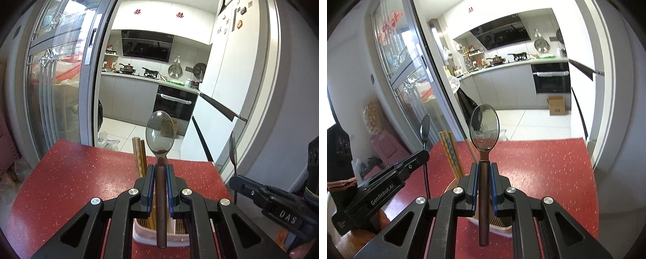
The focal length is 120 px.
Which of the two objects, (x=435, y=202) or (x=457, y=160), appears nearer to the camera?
(x=435, y=202)

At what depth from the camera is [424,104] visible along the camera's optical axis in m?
0.741

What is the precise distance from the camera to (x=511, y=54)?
65.53 inches

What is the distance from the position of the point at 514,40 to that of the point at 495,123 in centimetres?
226.7

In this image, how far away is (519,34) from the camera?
1478 millimetres

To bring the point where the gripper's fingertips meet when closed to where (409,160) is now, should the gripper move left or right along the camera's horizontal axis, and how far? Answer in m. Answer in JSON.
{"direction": "left", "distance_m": 0.099}

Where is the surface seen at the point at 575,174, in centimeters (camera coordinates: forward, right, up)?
(27.6, 27.4, -11.2)

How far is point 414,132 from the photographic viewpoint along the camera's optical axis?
103.8 centimetres

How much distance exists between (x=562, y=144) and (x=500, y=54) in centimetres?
214.1

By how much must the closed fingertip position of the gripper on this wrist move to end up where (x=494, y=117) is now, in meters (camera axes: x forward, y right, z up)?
(0.005, 0.011, 0.057)

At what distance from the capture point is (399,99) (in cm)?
85.4

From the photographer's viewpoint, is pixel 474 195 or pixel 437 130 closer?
pixel 474 195

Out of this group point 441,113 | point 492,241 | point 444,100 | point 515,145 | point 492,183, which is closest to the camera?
point 492,183

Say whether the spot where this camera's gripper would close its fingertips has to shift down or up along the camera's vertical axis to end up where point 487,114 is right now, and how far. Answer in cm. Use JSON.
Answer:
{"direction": "up", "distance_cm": 6.0}

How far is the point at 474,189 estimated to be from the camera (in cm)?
8.1

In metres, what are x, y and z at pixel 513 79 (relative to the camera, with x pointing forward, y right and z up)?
(1.669, 0.442, 0.848)

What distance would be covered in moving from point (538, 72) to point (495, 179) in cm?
174.0

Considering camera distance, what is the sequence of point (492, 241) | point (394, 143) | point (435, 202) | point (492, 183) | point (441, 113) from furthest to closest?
point (394, 143) → point (441, 113) → point (492, 241) → point (492, 183) → point (435, 202)

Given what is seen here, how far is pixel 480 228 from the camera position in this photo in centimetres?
8.0

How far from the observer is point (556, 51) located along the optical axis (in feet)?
4.357

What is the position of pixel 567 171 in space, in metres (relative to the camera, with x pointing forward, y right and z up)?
(0.296, 0.255, -0.107)

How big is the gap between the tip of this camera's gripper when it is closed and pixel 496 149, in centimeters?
37.1

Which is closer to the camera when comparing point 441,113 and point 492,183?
point 492,183

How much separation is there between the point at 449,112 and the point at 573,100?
103.0cm

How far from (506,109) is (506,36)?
4.512 feet

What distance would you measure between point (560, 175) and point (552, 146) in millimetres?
133

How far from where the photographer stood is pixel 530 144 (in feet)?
1.476
